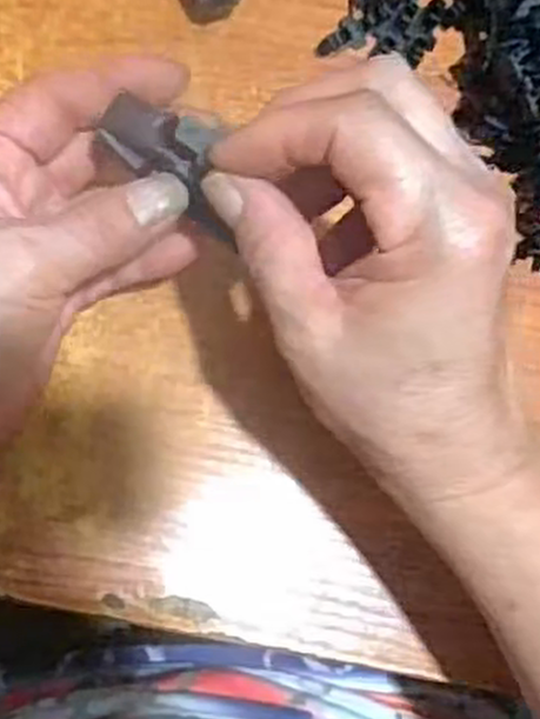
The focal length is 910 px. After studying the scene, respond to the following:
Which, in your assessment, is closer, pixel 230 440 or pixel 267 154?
pixel 267 154

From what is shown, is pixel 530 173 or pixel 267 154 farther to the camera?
pixel 530 173

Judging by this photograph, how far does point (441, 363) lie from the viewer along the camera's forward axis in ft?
0.837

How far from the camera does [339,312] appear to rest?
260 millimetres

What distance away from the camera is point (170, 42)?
1.274ft

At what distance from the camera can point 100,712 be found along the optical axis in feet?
1.242

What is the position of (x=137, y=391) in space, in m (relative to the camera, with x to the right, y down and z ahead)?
(-0.054, 0.013, 0.362)

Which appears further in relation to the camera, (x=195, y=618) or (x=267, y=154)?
(x=195, y=618)

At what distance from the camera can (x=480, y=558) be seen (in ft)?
0.897

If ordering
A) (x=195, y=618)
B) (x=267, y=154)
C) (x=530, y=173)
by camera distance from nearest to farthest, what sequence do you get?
1. (x=267, y=154)
2. (x=195, y=618)
3. (x=530, y=173)

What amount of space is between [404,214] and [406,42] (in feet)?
0.578

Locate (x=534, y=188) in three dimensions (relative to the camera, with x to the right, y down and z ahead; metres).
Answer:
(0.106, -0.069, 0.387)

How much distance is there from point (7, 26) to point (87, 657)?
29.0 cm

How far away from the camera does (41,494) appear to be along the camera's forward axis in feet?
1.146

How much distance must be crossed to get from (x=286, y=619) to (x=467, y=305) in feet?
0.521

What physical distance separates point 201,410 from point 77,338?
0.058 metres

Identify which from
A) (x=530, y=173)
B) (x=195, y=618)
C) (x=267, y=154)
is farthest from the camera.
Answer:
(x=530, y=173)

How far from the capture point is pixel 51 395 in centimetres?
35.4

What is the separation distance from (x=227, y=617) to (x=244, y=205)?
0.163 m

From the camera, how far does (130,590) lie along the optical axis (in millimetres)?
348

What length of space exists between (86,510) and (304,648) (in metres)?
0.100

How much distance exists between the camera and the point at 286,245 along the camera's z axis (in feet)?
0.884

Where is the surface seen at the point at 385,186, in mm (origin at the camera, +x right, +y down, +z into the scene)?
(30, -45, 247)
